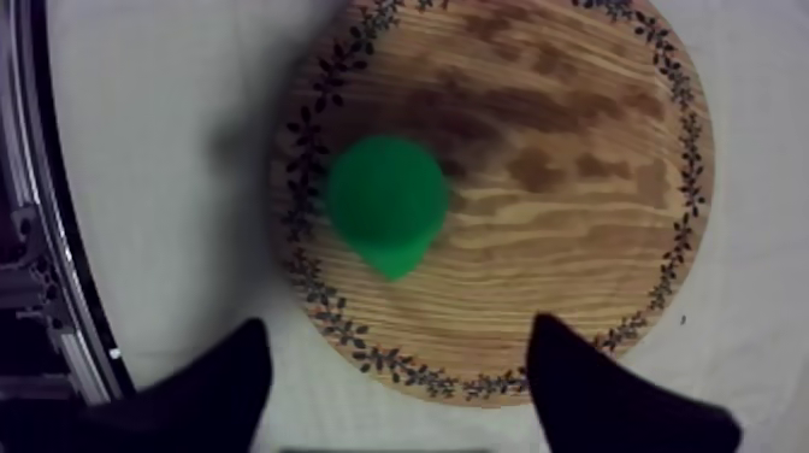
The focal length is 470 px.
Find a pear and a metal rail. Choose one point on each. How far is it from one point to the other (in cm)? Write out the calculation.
Pear: at (389, 203), depth: about 21.4 cm
Metal rail: at (36, 241), depth: about 23.2 cm
Difference in the image plane: about 23.7 cm
Depth difference = 23.2 - 21.4 = 1.8 cm
Total distance = sqrt(difference in the image plane^2 + depth difference^2) = sqrt(23.7^2 + 1.8^2) = 23.8 cm
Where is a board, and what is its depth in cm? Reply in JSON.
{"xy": [567, 217], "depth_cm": 29.2}
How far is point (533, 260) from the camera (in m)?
0.297
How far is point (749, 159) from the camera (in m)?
0.305
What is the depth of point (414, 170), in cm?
21.7
